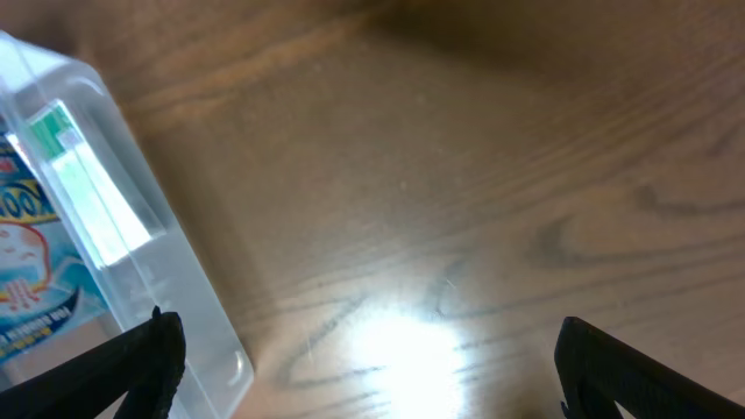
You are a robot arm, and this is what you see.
<question>What is the vertical displacement of the container at pixel (71, 135) from the gripper axis in the end effector's frame in centimeters?</question>
<answer>About 0.6 cm up.</answer>
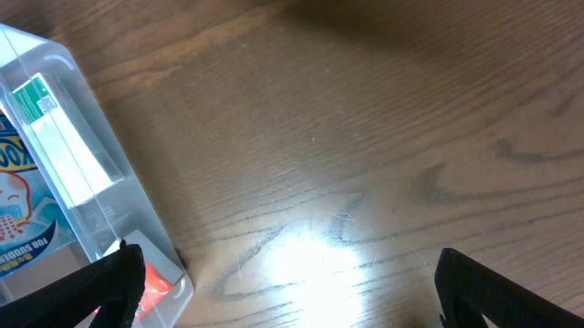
<question>What is the vertical displacement of the container at pixel (47, 99) from the gripper axis in the end effector's frame in centimeters?</question>
<answer>About 1.2 cm up.</answer>
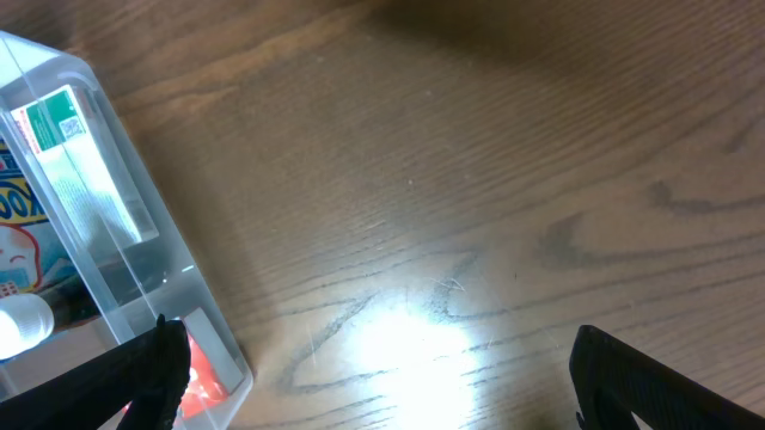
<question>What is the vertical displacement of the container at pixel (67, 141) from the gripper axis in the end effector's frame in centimeters?</question>
<answer>About 0.5 cm up.</answer>
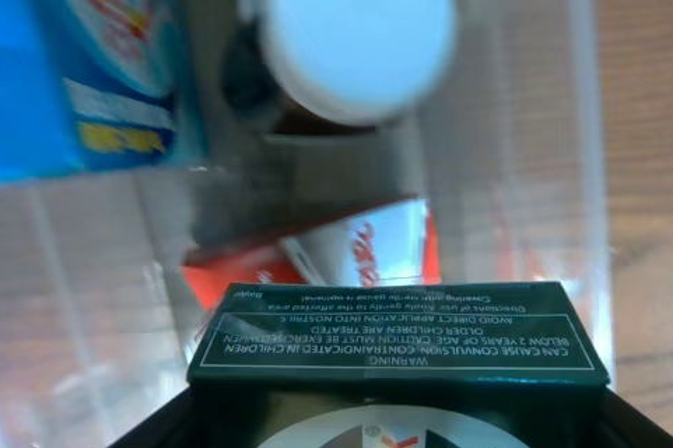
<question>What is the vertical displacement of the blue box at pixel (62, 98) from the gripper axis in the end effector's frame in centimeters?</question>
<answer>About 5.9 cm up.</answer>
